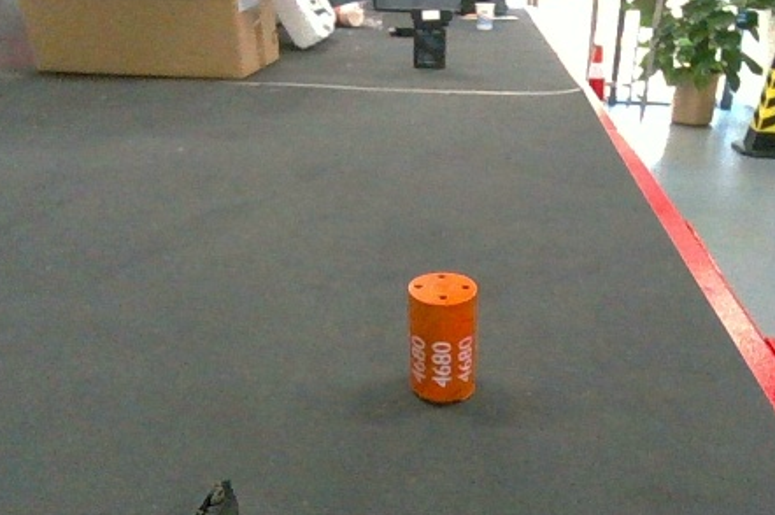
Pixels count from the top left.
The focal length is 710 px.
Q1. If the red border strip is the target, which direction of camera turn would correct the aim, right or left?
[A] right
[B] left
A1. [A]

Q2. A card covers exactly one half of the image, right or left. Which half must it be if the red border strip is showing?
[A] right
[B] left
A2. [B]

